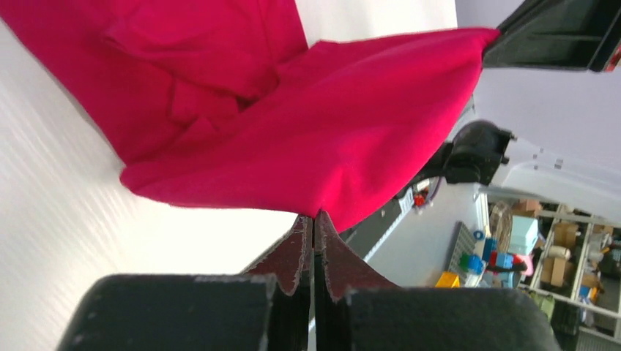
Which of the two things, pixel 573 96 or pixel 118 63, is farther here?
pixel 573 96

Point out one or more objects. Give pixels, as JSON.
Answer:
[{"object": "cloth", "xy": [307, 139]}]

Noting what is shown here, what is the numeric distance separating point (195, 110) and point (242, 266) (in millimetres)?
169

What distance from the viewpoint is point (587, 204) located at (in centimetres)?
41.5

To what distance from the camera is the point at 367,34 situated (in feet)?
1.454

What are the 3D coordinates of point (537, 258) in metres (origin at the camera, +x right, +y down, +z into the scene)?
(2.971, 1.074, 4.193)

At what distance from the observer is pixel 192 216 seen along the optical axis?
0.293m

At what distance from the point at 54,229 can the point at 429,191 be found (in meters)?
0.580

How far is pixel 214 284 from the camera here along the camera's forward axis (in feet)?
0.111

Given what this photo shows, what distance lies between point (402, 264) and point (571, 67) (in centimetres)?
42.2

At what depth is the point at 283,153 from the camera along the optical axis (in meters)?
0.184

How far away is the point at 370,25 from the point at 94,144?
0.377 meters

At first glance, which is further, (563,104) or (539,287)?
(539,287)

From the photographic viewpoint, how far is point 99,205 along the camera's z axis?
0.240 m

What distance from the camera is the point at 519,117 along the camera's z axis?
72.6cm

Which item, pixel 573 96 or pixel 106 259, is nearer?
pixel 106 259

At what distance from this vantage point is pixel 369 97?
0.217 m

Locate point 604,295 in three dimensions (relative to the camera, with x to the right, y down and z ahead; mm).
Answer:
(3400, 1386, 3690)
